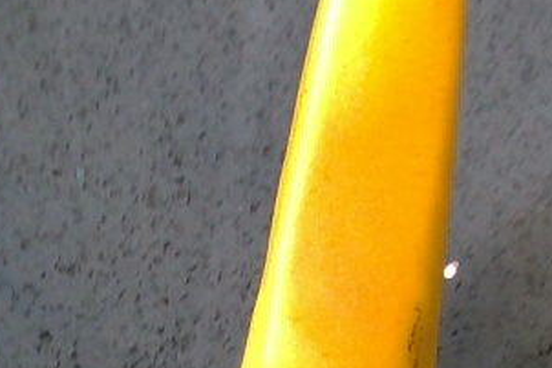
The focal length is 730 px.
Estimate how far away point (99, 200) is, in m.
0.218
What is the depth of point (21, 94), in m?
0.231
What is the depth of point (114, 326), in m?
0.202
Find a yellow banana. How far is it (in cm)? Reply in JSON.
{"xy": [342, 343], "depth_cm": 11.4}
